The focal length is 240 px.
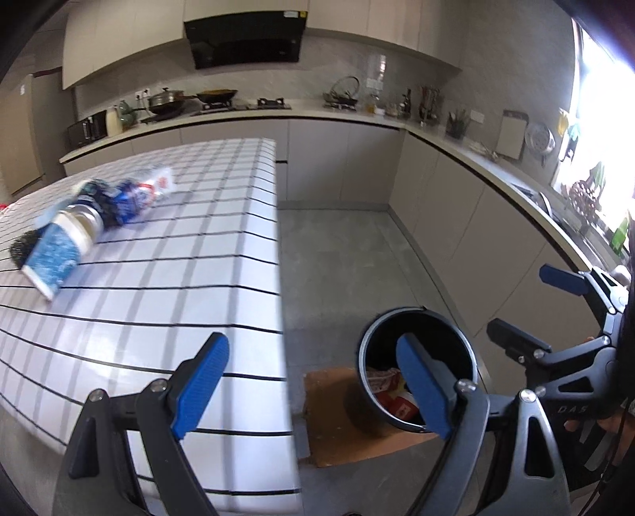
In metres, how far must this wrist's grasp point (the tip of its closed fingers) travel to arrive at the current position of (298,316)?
1.082

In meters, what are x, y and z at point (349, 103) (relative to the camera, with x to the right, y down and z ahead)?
(0.321, -1.328, 1.572)

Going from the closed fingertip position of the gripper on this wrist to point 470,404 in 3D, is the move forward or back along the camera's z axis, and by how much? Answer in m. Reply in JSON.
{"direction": "back", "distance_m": 0.073}

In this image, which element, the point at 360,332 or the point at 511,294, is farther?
the point at 360,332

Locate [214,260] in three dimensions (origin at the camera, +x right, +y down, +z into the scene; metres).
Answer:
(-0.088, -0.010, 0.215)

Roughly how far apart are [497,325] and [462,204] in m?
1.233

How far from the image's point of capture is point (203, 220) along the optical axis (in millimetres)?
261

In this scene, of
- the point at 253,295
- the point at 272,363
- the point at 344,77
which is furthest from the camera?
the point at 344,77

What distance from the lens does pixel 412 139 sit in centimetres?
141.9

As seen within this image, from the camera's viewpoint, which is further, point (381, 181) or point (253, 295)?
point (381, 181)

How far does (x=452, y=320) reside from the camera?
121.5 cm

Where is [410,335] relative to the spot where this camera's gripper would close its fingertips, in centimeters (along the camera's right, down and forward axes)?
(4.7, -0.4, -2.7)

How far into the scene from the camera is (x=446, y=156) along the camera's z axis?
111.8 cm

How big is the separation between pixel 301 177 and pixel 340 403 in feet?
5.166

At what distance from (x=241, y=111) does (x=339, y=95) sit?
86.6cm

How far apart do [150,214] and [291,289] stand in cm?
107.2

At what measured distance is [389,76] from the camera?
5.111 ft

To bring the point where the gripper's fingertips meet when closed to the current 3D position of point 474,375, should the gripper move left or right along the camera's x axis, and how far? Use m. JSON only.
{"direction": "right", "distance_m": 0.296}

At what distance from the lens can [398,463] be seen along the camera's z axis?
69.5cm

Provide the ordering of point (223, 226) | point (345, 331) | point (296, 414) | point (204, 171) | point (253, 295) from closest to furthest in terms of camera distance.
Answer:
point (253, 295) < point (223, 226) < point (204, 171) < point (296, 414) < point (345, 331)

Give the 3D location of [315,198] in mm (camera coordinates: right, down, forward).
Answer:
(47, -570, 1857)

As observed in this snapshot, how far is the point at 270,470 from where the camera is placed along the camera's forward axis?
0.326 feet

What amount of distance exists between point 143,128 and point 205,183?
1.613 m

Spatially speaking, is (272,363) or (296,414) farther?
(296,414)

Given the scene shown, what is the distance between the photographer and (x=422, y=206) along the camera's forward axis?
1.455m

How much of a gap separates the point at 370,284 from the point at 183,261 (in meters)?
1.273

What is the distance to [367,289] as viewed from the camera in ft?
4.455
